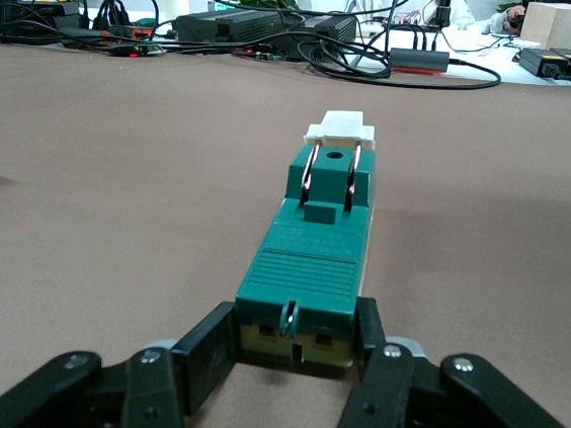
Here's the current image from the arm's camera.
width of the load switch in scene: 4.3 cm
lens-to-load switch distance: 16.3 cm
